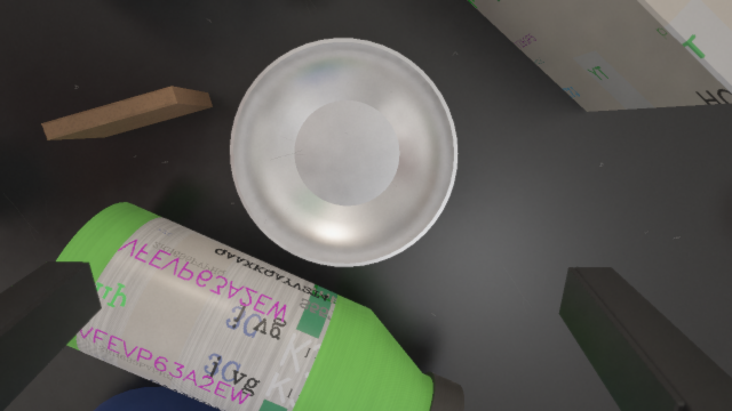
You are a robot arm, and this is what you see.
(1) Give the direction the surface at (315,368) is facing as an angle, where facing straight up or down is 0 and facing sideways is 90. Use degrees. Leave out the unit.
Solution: 29
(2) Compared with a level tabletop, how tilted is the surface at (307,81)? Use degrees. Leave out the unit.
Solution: 33
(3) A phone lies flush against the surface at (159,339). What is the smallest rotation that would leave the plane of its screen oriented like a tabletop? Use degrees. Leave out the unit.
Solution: 4
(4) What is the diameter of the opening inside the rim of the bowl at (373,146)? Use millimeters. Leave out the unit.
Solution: 85
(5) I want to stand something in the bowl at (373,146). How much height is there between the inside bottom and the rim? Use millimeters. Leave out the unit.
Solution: 20
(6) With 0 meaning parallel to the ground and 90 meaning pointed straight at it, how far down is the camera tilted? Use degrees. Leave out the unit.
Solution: 79
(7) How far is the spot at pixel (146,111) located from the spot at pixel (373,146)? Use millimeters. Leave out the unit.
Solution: 88
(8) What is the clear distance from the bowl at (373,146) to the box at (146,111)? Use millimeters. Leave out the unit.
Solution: 17
